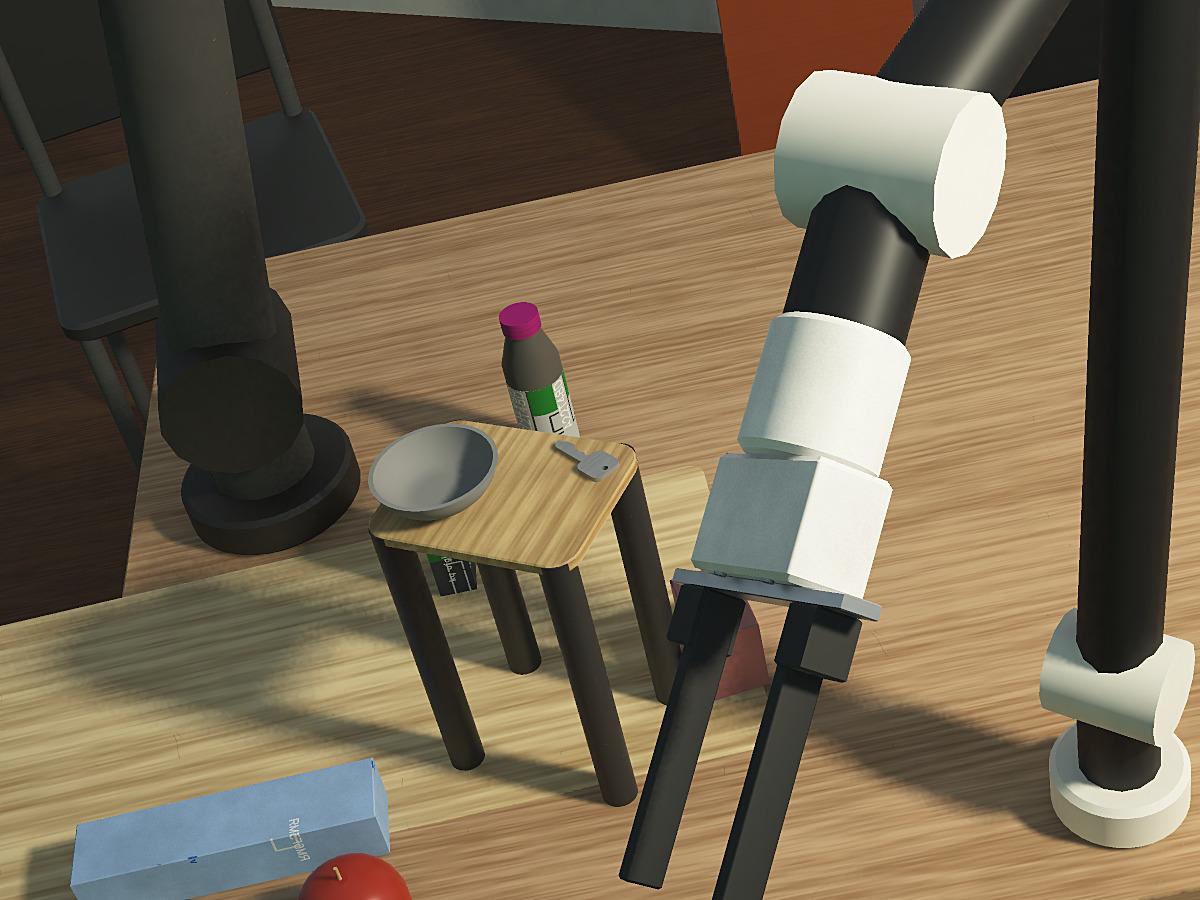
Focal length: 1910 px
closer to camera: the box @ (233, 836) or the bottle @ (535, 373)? the box
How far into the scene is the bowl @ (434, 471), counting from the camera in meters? approx. 1.18 m
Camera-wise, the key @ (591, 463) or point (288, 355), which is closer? the key @ (591, 463)
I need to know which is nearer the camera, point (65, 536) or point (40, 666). point (40, 666)
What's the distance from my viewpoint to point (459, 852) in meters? approx. 1.23 m
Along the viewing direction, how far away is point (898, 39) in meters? approx. 3.00 m
